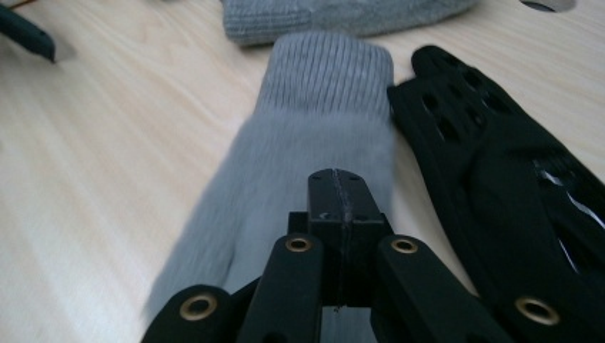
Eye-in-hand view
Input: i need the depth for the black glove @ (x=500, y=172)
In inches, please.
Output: 6.3 in.
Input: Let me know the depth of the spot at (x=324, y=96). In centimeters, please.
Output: 19.3 cm.
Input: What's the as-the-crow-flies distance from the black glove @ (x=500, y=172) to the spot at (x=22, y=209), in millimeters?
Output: 264 mm.
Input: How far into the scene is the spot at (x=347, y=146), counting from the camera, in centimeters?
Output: 17.7 cm.
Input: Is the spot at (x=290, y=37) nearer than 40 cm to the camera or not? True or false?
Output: True.
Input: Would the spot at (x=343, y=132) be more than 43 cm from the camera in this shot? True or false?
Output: False.
